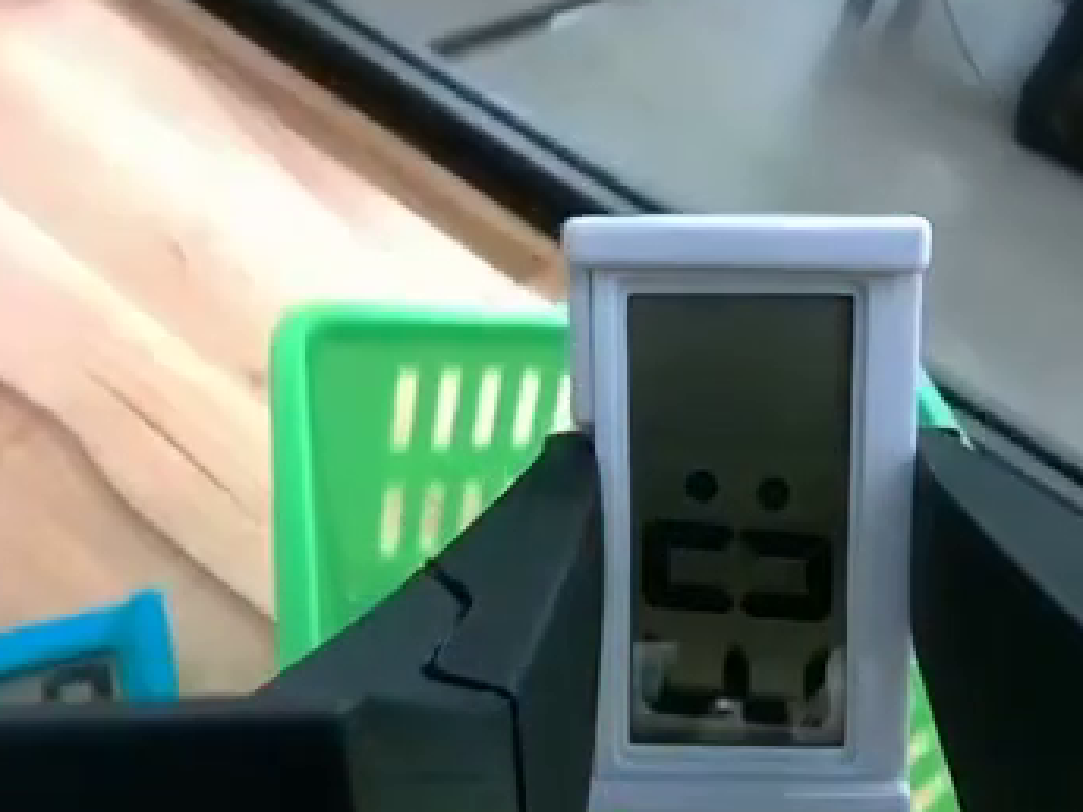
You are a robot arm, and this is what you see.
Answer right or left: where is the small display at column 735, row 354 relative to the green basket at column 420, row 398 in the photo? right
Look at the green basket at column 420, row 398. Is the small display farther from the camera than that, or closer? closer
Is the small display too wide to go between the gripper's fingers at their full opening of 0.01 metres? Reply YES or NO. YES.
